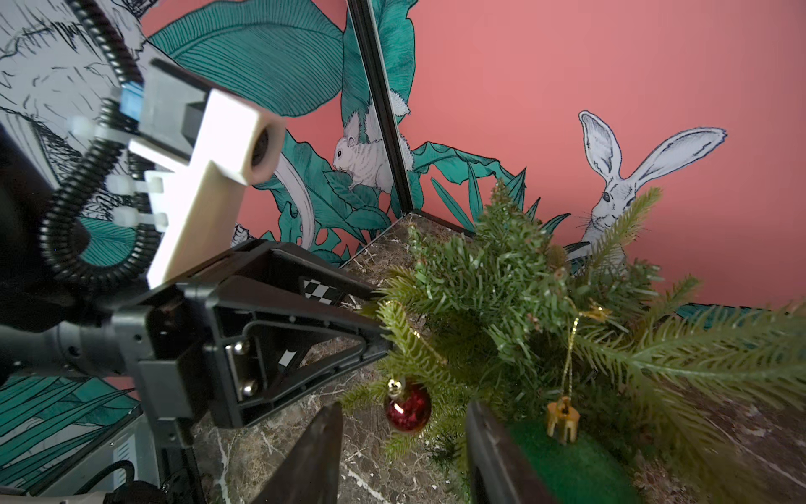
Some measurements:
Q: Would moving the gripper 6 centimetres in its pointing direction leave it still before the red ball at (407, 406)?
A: no
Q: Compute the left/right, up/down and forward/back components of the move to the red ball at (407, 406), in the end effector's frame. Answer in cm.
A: 0.4 centimetres to the right, 5.3 centimetres down, 4.5 centimetres forward
